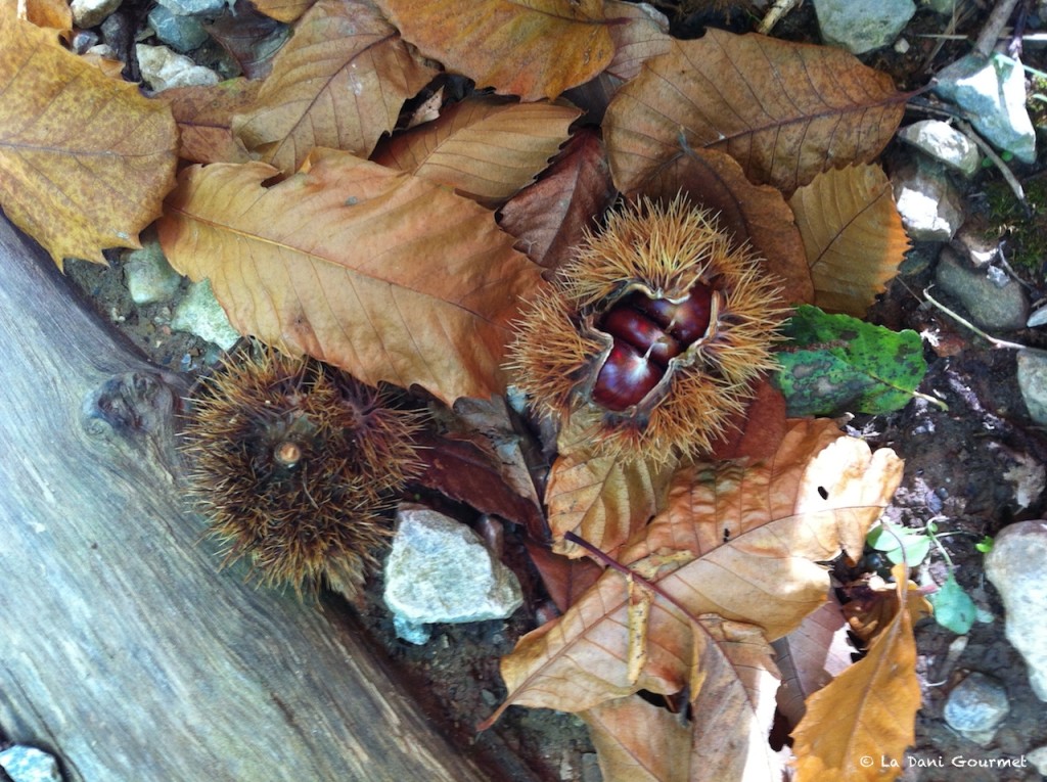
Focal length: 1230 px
From the image, the width of the reddish brown leaf at pixel (354, 268) is estimated at 5.6 centimetres.
The physical width of the green leaf at pixel (846, 365) comes out to 2.8 centimetres.
The spiky chestnut husk at pixel (650, 333) has a width of 7.3 centimetres.
Taking its longest dimension, the curled dry leaf at pixel (717, 590) measures about 13.9 centimetres.
In reality, the grey stone at pixel (443, 576) is 4.0 centimetres wide.
